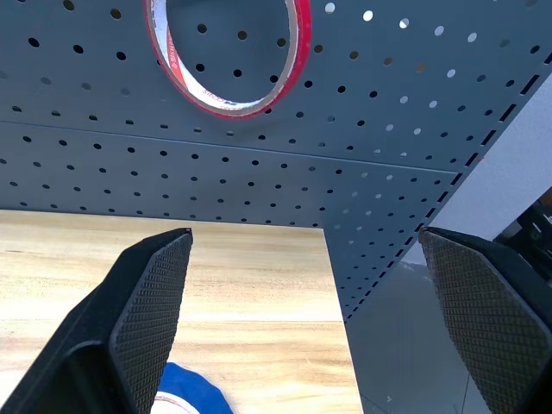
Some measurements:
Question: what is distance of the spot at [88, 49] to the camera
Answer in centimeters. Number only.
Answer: 21

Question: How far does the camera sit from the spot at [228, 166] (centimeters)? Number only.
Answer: 29

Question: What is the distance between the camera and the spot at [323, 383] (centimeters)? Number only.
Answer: 23

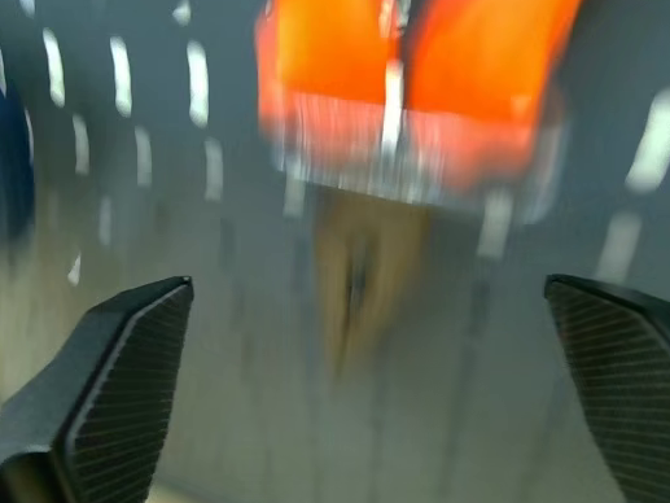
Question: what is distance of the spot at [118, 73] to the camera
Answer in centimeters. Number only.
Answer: 13

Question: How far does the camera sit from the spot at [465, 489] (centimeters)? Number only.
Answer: 16

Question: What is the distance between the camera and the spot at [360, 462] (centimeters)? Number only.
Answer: 18

